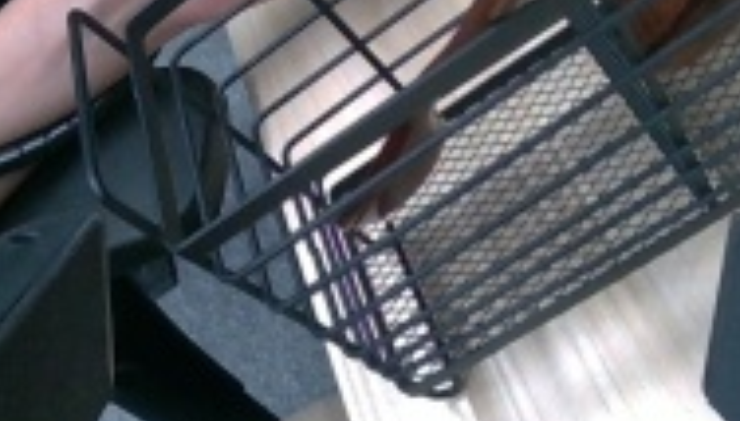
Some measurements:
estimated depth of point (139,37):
9 inches
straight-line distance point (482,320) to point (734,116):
4 inches
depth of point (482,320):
10 inches
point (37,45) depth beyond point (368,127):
7 inches
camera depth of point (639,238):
9 inches
